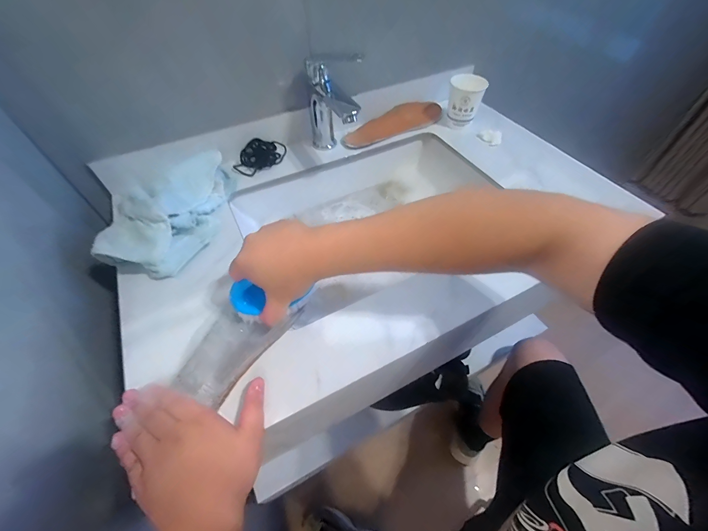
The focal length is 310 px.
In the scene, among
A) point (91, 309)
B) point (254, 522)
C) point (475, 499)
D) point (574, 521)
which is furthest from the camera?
point (475, 499)

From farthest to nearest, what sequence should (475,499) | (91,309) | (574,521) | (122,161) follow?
(475,499) → (122,161) → (91,309) → (574,521)

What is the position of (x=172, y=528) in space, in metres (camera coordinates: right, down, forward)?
(-0.139, 0.202, 0.240)

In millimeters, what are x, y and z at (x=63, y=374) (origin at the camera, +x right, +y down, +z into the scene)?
(-340, 128, 367)

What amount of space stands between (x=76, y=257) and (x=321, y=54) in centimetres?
78.4

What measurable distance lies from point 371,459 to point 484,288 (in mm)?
838

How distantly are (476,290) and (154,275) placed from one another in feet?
1.460

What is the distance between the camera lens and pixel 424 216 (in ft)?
0.964

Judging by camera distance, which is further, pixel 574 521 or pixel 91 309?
pixel 91 309

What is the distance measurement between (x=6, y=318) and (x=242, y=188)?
1.135 ft

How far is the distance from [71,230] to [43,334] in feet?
0.601

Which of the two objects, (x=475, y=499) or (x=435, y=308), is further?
(x=475, y=499)

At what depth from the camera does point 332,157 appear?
2.033 feet

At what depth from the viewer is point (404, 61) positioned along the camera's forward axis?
816mm

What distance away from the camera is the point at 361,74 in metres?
0.901

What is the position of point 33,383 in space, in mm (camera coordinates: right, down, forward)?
(-348, 128, 340)

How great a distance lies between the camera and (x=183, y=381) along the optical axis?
34.7 cm

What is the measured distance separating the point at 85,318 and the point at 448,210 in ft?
1.609

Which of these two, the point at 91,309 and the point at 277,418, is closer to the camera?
the point at 277,418

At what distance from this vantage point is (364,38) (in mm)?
823

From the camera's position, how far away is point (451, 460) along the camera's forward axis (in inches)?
39.27

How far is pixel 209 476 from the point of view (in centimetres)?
26.2

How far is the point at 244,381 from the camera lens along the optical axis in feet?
1.161
